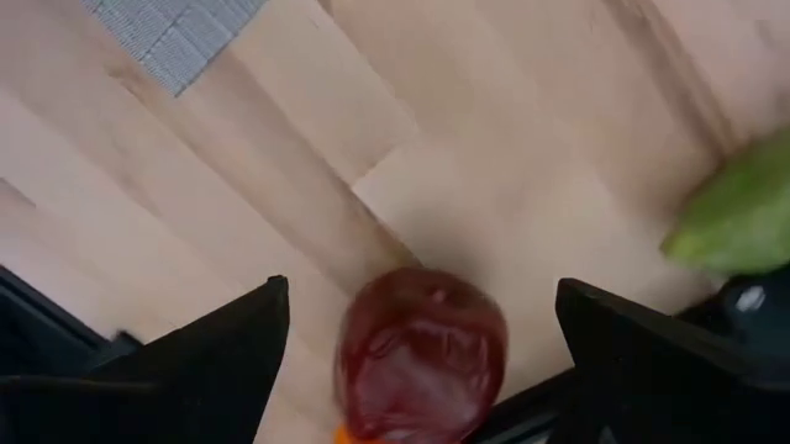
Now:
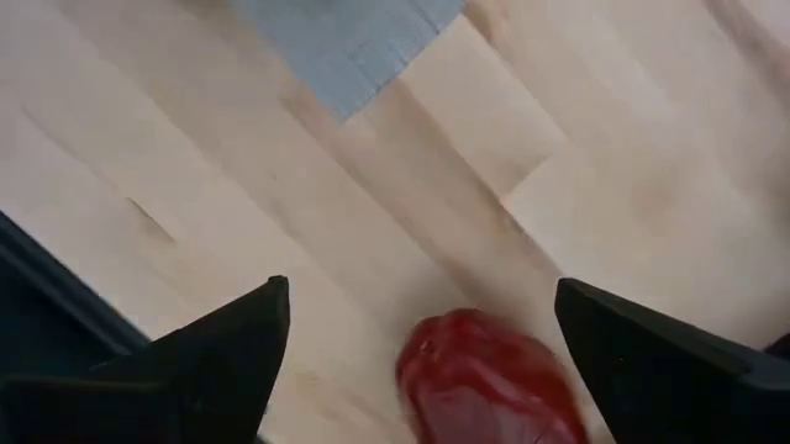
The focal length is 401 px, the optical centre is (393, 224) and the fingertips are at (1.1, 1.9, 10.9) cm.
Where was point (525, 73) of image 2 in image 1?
[369, 52]
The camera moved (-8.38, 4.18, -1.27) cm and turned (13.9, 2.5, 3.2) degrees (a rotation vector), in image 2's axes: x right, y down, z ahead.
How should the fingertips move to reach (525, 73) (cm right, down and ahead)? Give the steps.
Match in image 1: (369, 52)
Lens distortion: small
Corrected for the turn = (369, 52) rotated by (-13.9, -2.5, -3.2) degrees = (347, 160)
Disparity in x = 347 - 525 = -178 px
Pixels from centre = 347 - 393 = -46 px
Depth = (focal length * move right - pixels from centre * move ahead) / disparity = (401 * (-8.38) - (-46) * (-1.27)) / (-178) = (-3360.38 - 58.42) / (-178) = -3418.8 / (-178) = 19.2 cm
Right of the camera = (x - centre x) * depth / focal length = (525 - 393) * 19.2 / 401 = 6.3 cm
Down from the camera = (y - centre y) * depth / focal length = (73 - 224) * 19.2 / 401 = -7.2 cm
Offset = (right, down, depth) - fingertips = (6.3, -7.2, 19.2) - (1.1, 1.9, 10.9) = (5.2, -9.1, 8.3) cm
Would closing now pinch that exact spot? no
